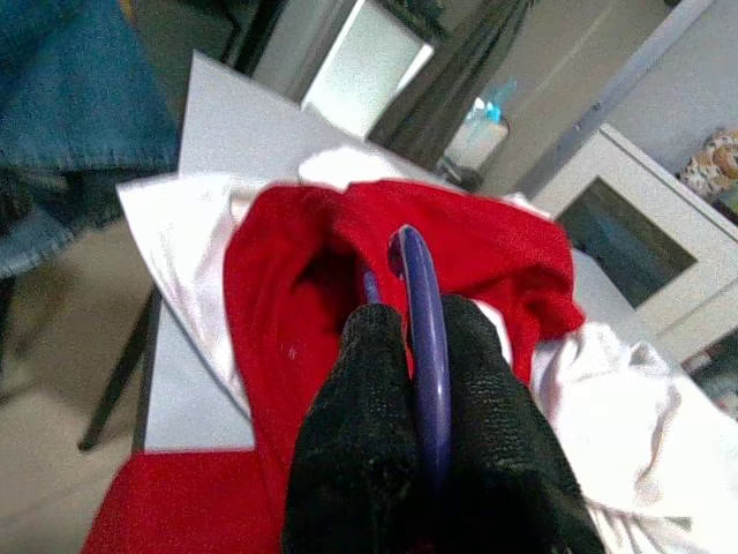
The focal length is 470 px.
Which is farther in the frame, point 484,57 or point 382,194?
point 484,57

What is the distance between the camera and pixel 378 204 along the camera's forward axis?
25.7 cm

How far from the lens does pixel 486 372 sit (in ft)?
0.22

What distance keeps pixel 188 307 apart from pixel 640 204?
0.95 metres

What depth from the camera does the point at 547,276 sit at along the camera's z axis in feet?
0.90

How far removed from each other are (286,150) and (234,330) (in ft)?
0.84

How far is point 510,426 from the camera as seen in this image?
5.8cm

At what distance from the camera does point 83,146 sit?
306 mm

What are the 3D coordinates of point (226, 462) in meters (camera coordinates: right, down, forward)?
(-0.055, 0.074, 0.183)

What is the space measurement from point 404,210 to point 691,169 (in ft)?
3.91

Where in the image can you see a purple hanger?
(409,247)

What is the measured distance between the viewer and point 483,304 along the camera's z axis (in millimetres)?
281

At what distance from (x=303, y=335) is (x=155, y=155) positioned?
0.20 meters

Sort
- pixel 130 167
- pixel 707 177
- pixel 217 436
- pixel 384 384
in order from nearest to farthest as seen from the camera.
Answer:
1. pixel 384 384
2. pixel 217 436
3. pixel 130 167
4. pixel 707 177

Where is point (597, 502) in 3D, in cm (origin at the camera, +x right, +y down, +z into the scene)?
(11.2, 11.1, 22.5)

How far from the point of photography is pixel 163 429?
0.18 metres

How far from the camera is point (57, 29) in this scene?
1.029 ft
